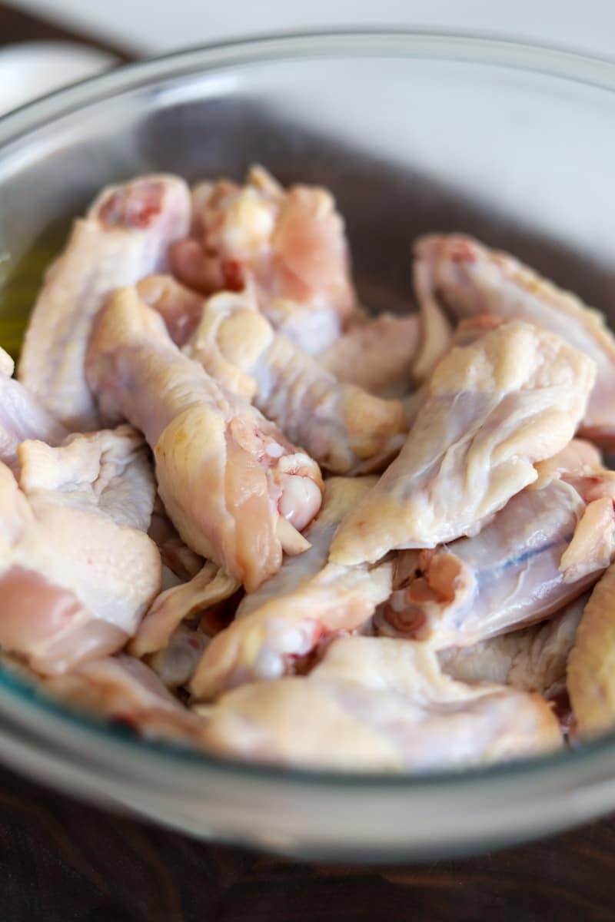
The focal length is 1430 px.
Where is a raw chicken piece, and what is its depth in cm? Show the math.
Pixel: (379, 714)
Edge pixels: (199, 711), (556, 720)
Size in pixels = √((556 − 199)² + (720 − 711)²) = 357 px
Actual size ≈ 9.0 cm
Distance = focal length × actual size ÷ size in pixels = 1430 × 9.0 ÷ 357 = 36.1 cm
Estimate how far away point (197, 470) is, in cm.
40.6
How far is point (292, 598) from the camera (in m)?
0.380
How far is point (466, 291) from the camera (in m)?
0.514
